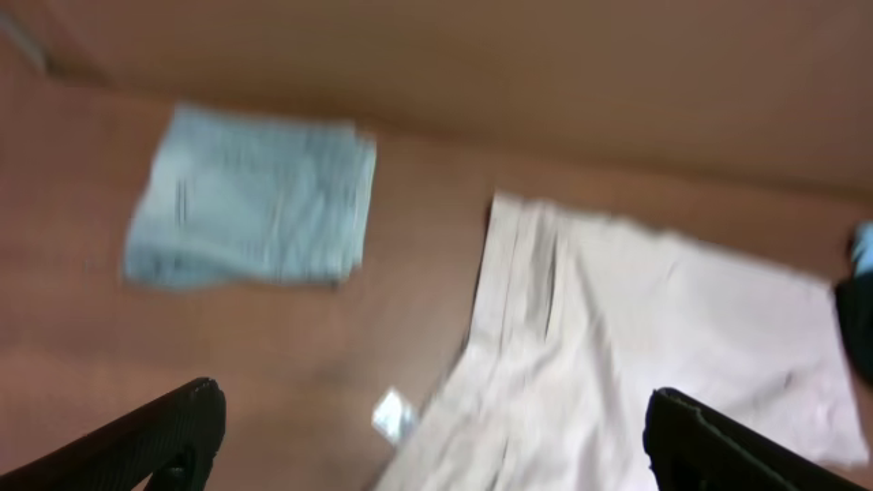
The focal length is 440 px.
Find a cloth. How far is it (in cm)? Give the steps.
Position in the image: (253, 209)
Edge pixels: (144, 192), (365, 220)
Span in pixels = √((365 - 144)² + (220 - 192)²) = 223 px
Physical span ≈ 26.8 cm
Depth = focal length × physical span / span in pixels = 440 × 26.8 / 223 = 52.9 cm
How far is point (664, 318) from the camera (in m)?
0.61
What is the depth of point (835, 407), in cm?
59.2
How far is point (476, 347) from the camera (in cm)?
55.8
